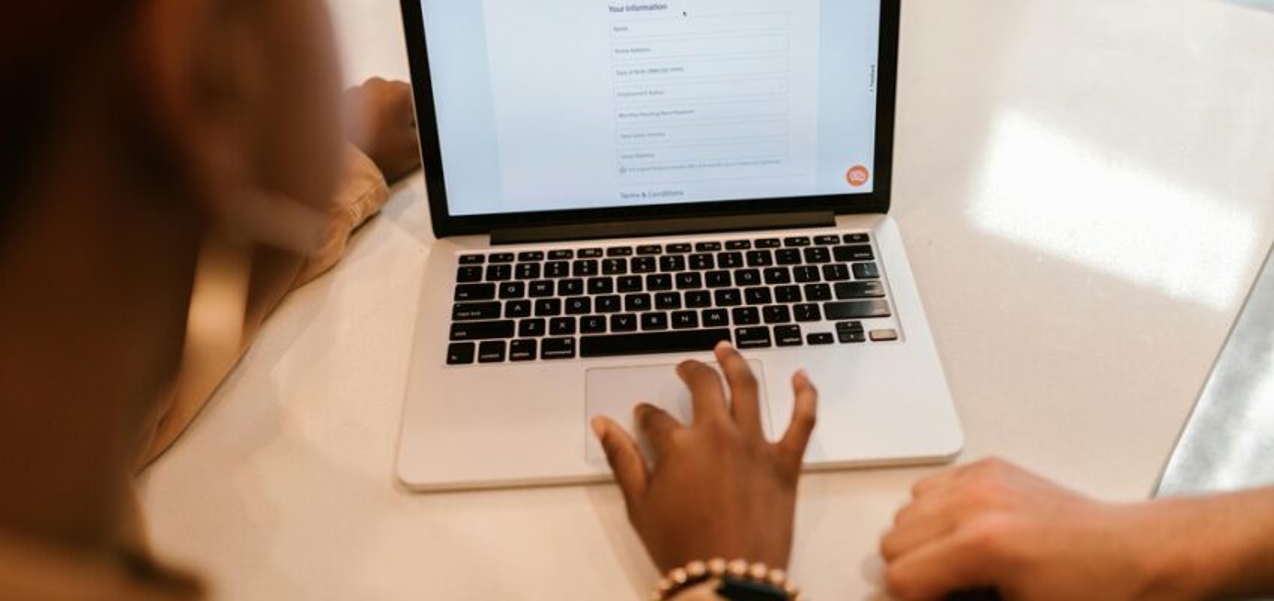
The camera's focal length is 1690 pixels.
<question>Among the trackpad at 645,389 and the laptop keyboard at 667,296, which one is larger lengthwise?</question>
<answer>the laptop keyboard</answer>
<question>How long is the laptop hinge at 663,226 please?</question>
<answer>225 millimeters</answer>
